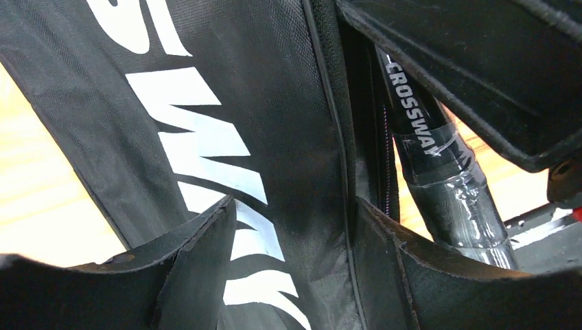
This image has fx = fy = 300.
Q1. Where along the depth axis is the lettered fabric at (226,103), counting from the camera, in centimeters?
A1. Approx. 11.9 cm.

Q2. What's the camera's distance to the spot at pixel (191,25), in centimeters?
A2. Approx. 10.6 cm.

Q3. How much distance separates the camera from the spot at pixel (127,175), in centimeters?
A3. Approx. 14.8 cm.

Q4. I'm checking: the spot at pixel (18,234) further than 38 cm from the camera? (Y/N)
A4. N.

